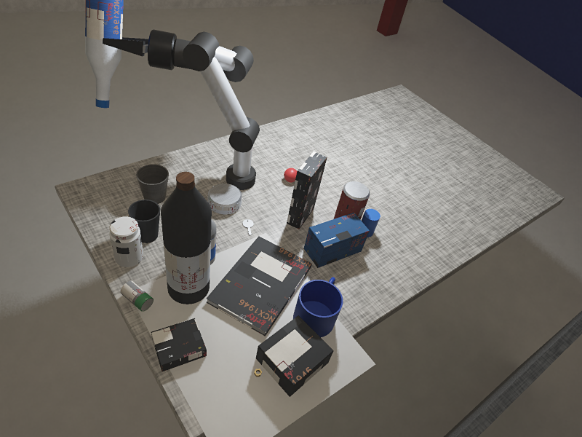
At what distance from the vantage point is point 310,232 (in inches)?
40.49

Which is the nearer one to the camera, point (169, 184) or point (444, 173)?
point (169, 184)

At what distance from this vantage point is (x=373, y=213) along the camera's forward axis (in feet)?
3.642

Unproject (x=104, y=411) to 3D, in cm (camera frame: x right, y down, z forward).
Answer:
(-59.8, 61.9, 143.4)

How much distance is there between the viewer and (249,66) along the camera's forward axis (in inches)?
41.50

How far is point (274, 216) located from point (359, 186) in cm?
22.7

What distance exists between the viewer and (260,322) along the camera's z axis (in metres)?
0.907

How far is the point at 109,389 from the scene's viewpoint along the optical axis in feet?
4.869

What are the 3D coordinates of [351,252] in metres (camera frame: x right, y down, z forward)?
(0.144, 0.081, 1.075)

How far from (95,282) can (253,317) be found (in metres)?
1.087

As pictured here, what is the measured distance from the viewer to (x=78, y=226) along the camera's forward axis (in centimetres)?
102.7

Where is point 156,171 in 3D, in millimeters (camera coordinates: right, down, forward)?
(-334, -116, 1109)

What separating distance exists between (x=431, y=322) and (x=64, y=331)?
4.651 feet

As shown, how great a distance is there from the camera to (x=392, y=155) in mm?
1399

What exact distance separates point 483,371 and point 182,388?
134.8 centimetres

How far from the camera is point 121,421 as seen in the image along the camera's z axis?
142.2cm

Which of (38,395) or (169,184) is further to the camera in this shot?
(38,395)

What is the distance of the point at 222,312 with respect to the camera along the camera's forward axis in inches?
36.54

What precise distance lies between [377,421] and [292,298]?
2.705 feet

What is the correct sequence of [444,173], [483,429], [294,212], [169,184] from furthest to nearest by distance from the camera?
[444,173] → [169,184] → [294,212] → [483,429]

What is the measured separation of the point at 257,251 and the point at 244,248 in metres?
0.039

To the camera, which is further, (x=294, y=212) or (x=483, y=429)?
(x=294, y=212)

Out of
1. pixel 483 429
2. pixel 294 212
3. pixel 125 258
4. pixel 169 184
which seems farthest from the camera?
pixel 169 184
